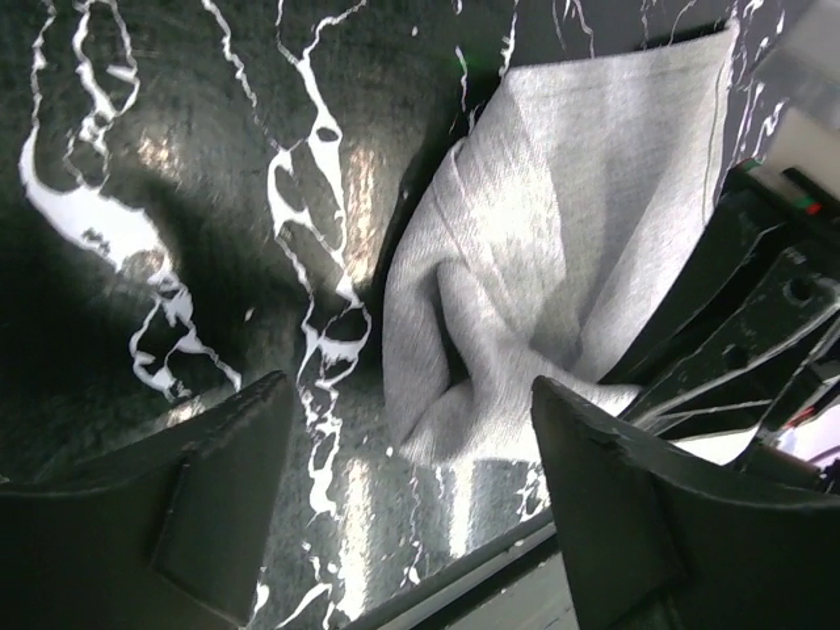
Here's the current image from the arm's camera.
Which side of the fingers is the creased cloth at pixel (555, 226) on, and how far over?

Should be 2.3 in right.

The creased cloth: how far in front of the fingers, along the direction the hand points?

3.6 in.

